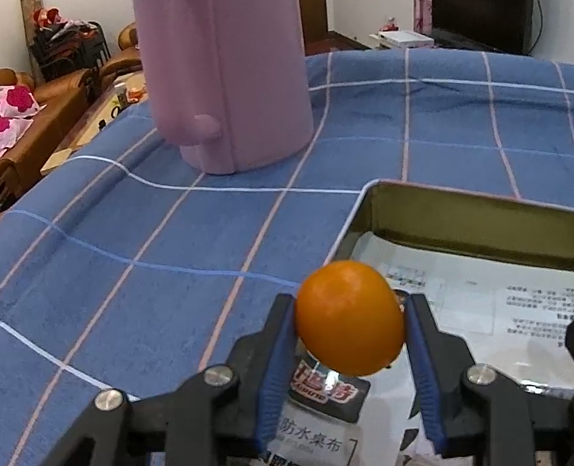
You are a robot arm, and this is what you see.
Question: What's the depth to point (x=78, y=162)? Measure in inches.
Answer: Estimated at 13 inches.

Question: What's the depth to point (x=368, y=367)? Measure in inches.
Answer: Estimated at 4 inches.

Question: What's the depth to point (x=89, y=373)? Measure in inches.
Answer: Estimated at 7 inches.

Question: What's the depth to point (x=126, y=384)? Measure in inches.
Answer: Estimated at 7 inches.

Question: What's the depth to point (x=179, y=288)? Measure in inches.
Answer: Estimated at 9 inches.

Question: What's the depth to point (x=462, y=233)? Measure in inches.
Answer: Estimated at 8 inches.

